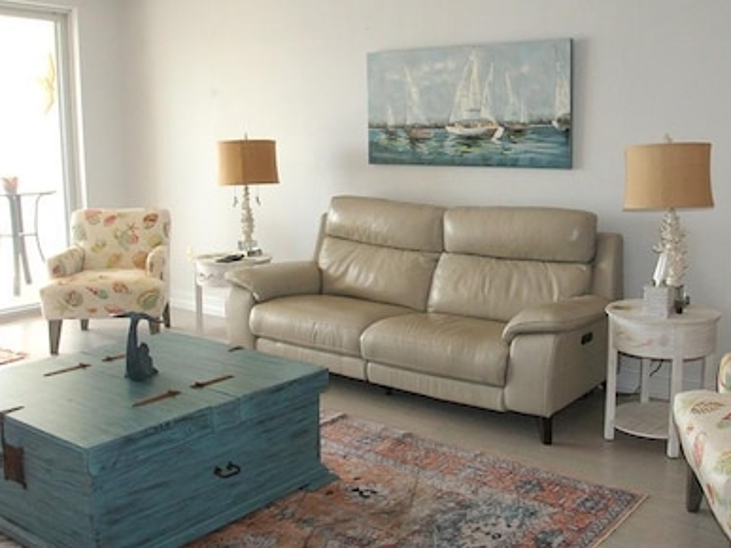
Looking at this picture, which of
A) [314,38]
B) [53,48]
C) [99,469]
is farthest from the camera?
[53,48]

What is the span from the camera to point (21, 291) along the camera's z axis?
6.43 m

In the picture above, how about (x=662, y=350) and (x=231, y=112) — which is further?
(x=231, y=112)

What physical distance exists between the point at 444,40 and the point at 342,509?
9.26 ft

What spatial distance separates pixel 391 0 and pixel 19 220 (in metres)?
3.41

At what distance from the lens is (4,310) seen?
619 centimetres

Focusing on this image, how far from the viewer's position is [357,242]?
4.73m

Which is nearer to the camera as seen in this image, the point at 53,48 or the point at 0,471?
the point at 0,471

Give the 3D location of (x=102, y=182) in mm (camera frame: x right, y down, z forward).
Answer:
(-2084, -740, 6544)

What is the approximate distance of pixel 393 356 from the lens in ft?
12.5

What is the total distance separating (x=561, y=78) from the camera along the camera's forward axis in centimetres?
405

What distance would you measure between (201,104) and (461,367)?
11.2 feet

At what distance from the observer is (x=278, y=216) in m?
5.64

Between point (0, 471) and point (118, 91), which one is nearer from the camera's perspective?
point (0, 471)

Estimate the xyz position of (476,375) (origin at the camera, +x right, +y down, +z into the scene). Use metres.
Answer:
(0.50, 0.45, 3.52)

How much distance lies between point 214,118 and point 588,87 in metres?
2.99

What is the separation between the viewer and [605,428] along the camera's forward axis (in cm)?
351

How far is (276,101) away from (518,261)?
2.29 meters

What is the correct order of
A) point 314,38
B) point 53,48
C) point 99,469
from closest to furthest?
1. point 99,469
2. point 314,38
3. point 53,48

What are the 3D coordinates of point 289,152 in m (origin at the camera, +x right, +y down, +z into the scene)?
(-0.51, -0.84, 5.46)

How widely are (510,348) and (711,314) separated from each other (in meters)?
0.88

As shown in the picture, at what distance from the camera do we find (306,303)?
440cm

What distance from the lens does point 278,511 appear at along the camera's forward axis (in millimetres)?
2901
